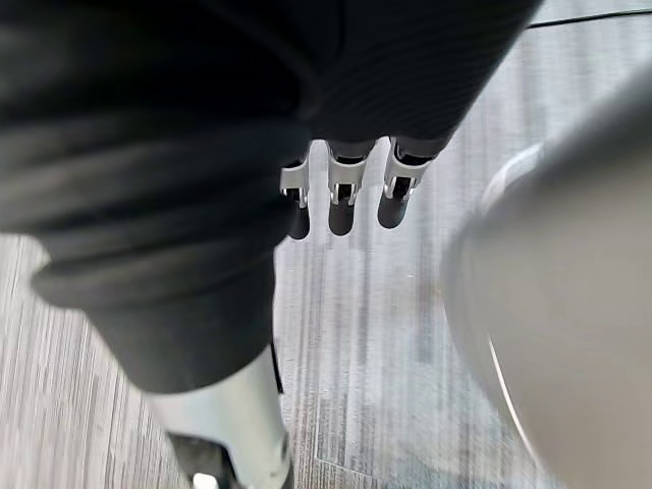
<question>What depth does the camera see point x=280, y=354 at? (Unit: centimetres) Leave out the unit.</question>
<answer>72.6</answer>
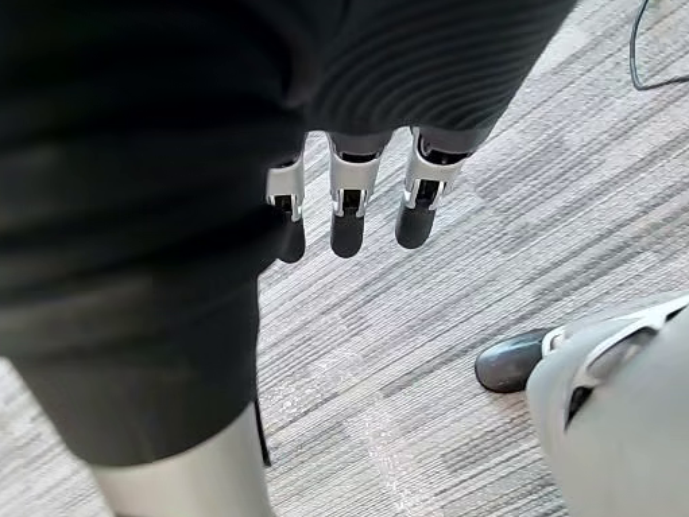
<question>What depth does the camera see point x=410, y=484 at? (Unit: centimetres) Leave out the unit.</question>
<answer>54.8</answer>
